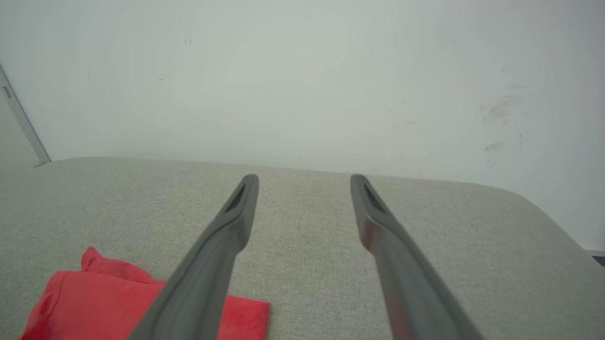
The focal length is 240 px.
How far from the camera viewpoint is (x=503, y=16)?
43.3cm

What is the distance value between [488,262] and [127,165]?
2.231ft

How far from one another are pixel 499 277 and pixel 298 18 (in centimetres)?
56.2

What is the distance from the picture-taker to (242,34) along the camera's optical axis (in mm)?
527

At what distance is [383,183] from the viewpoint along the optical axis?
0.445m

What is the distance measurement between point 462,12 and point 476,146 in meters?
0.300

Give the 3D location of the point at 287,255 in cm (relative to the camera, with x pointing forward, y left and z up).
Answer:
(28.3, 1.8, -10.3)

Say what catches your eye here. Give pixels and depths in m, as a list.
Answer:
- garment (107,304): 0.215 m

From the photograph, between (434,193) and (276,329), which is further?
(434,193)

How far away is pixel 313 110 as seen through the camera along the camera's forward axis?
0.584 m

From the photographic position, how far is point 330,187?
42.4 centimetres

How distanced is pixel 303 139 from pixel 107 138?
652mm

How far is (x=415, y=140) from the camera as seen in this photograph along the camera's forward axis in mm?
577

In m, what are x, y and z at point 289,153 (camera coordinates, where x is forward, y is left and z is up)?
(0.649, 0.038, 0.048)

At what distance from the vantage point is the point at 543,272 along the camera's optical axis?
0.264 metres

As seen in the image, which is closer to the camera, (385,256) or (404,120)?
(385,256)

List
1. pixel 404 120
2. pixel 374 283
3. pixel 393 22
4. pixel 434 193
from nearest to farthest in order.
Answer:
pixel 374 283
pixel 434 193
pixel 393 22
pixel 404 120

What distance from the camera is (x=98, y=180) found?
0.450m
